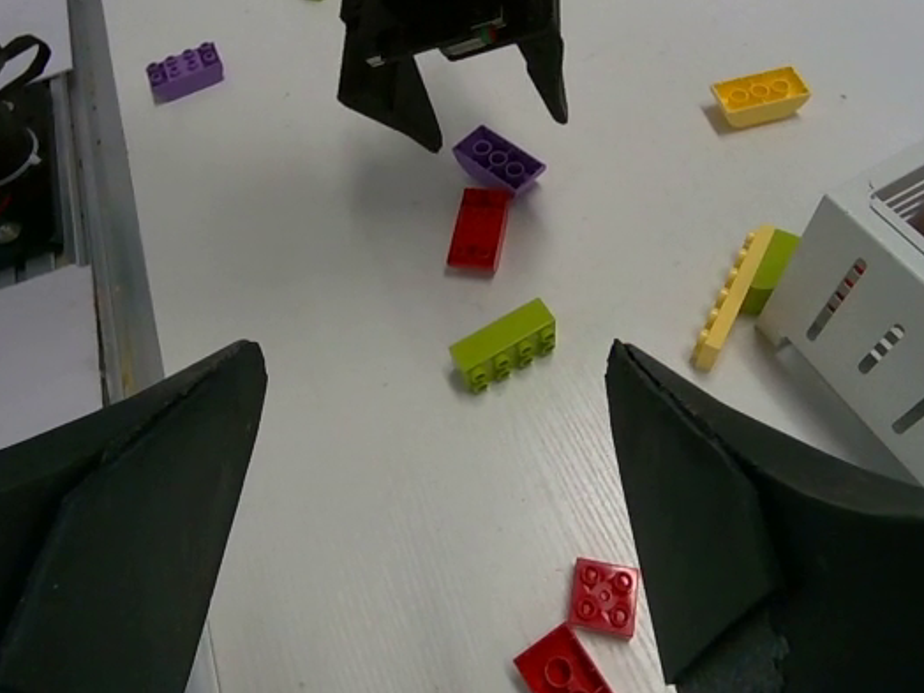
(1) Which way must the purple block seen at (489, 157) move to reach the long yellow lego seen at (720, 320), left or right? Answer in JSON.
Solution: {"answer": "right"}
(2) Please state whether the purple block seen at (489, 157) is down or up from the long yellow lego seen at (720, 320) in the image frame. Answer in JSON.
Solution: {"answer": "up"}
